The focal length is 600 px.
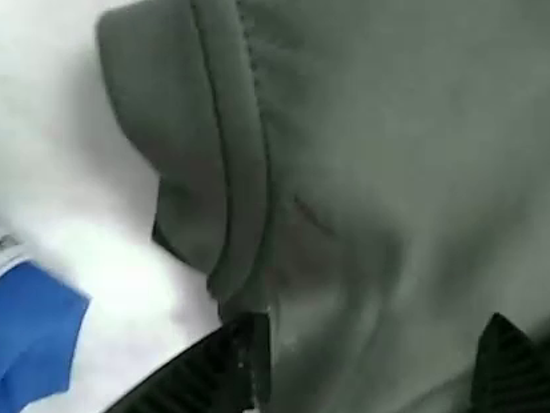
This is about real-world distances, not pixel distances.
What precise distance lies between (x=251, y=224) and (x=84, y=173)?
40 mm

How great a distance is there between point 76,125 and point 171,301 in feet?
0.160

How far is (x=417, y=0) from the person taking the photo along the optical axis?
12.9 cm

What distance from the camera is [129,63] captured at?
13.0 cm

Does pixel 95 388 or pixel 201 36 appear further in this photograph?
pixel 95 388

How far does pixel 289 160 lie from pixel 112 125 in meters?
0.040

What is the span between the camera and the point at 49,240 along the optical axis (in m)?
0.148

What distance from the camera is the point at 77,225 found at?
0.480ft

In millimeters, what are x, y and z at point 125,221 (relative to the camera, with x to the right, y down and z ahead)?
(-36, 4, 145)

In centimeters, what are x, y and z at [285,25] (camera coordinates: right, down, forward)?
(0.2, -3.8, 13.0)

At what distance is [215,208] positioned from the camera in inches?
5.64

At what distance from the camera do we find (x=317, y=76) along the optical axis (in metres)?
0.133

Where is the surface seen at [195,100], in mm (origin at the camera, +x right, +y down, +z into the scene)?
(-17, -23, 133)

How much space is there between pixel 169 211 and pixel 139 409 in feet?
0.181

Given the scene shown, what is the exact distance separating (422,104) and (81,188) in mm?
81

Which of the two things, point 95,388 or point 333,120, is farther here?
point 95,388

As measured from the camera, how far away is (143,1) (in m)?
0.126

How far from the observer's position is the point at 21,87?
0.134 metres

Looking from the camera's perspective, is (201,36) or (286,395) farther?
(286,395)

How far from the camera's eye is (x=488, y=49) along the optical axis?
5.31 inches

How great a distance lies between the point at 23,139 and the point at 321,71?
68 mm
